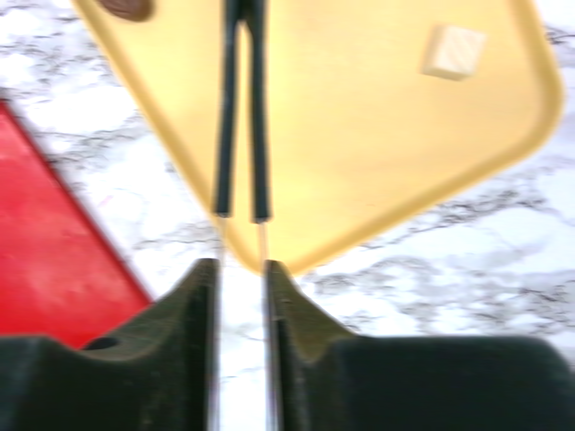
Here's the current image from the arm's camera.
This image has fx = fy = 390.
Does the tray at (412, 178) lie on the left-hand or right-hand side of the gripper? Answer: Measured against the claw, the tray at (412, 178) lies right.
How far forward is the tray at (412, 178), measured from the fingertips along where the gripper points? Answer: Looking down the gripper's axis, the fingertips are behind the tray at (412, 178) by 3.9 in.
